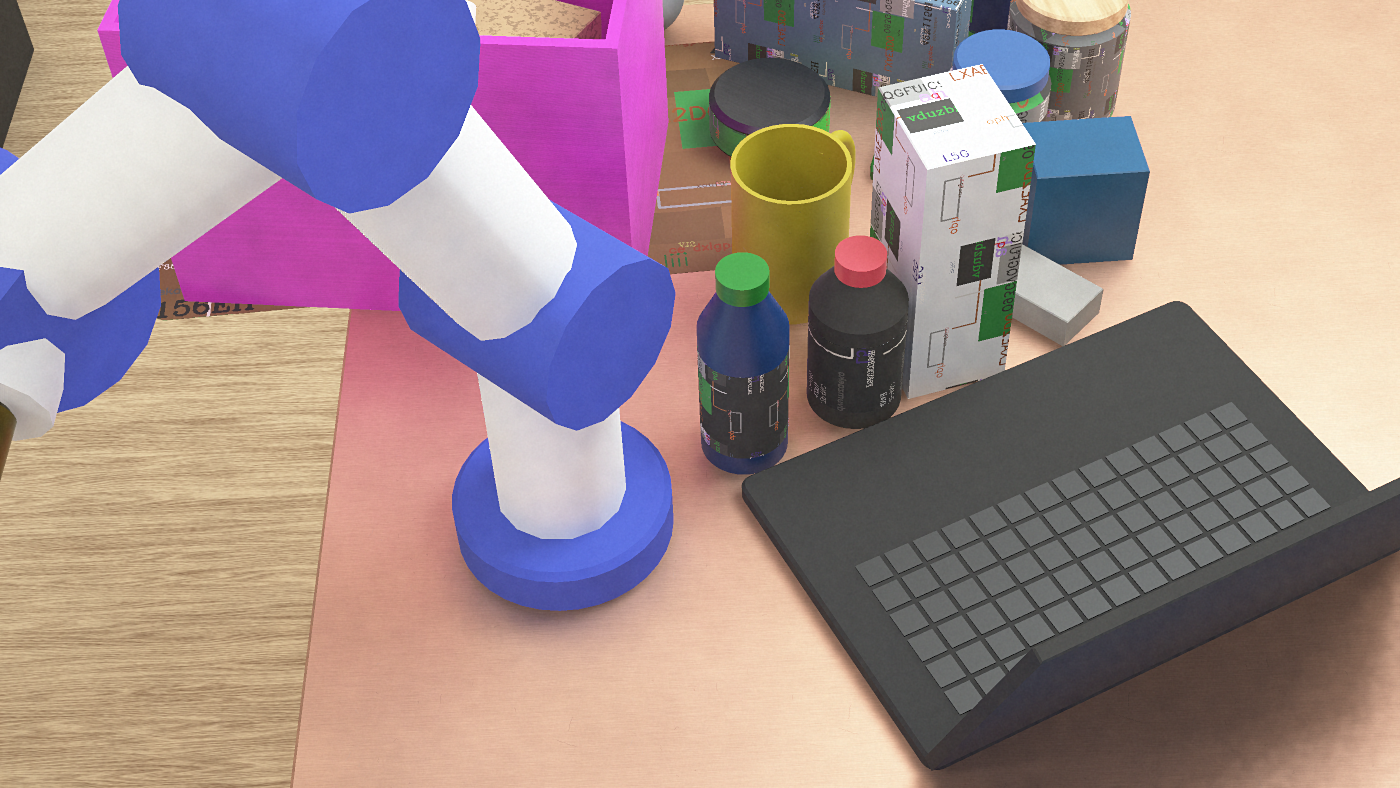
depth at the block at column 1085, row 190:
120.2 centimeters
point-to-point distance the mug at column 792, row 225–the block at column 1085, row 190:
19.5 centimeters
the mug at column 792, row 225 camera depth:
115.6 centimeters
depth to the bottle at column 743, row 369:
106.8 centimeters
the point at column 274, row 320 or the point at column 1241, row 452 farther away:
The point at column 274, row 320
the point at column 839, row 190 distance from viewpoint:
115.2 centimeters
